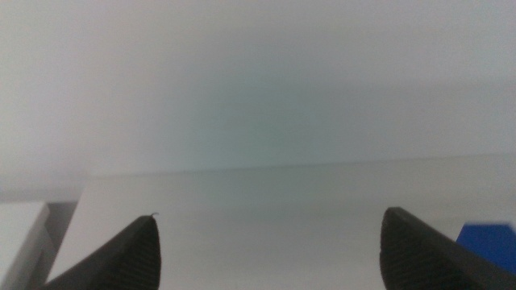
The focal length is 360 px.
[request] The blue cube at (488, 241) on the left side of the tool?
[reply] no
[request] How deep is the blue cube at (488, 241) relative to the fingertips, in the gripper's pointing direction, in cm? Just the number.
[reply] 20.4
